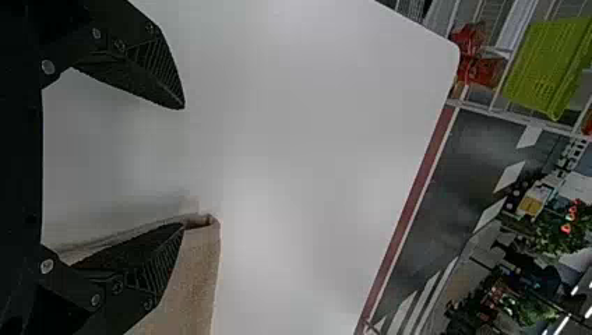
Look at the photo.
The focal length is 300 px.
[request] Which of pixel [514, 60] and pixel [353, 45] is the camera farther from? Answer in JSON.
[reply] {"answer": "pixel [514, 60]"}
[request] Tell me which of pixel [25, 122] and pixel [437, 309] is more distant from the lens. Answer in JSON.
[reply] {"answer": "pixel [437, 309]"}
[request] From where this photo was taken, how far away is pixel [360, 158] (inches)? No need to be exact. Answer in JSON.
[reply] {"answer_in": 15}
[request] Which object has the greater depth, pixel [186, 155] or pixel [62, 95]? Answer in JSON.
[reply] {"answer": "pixel [186, 155]"}
